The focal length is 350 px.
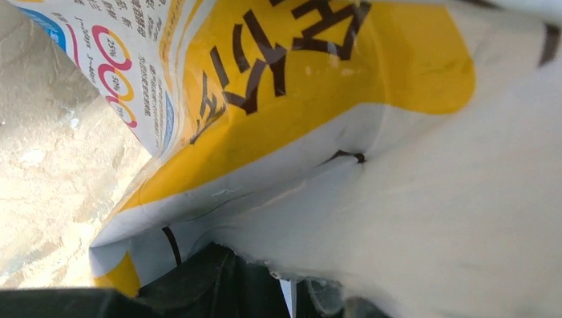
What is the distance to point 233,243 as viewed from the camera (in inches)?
4.00

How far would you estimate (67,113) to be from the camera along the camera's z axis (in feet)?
0.600

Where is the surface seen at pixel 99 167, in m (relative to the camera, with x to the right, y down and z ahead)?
(-0.109, 0.005, 0.208)

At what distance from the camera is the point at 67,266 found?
20.9 cm

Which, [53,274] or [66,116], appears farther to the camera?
[53,274]

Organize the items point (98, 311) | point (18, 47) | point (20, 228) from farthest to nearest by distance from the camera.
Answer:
point (20, 228) > point (18, 47) > point (98, 311)

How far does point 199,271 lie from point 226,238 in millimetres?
18

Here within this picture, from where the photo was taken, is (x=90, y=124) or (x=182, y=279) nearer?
(x=182, y=279)

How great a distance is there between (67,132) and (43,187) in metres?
0.031

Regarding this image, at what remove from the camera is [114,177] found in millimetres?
219

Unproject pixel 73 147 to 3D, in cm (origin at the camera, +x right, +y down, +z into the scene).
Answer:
(-11.4, -0.6, 19.1)

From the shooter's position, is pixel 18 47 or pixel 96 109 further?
pixel 96 109

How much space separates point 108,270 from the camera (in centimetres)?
10.0

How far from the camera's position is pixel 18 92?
161 mm

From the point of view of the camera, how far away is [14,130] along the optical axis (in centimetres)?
16.4

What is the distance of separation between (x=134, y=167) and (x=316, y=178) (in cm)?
17.6

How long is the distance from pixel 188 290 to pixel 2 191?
0.150 metres

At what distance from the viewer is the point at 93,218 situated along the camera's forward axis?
21.5 cm

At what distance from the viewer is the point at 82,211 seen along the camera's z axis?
0.680ft

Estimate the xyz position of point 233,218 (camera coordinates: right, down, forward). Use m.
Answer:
(-0.014, 0.017, 0.099)

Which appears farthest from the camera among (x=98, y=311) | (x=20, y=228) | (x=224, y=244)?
(x=20, y=228)

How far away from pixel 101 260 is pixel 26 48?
11.8cm
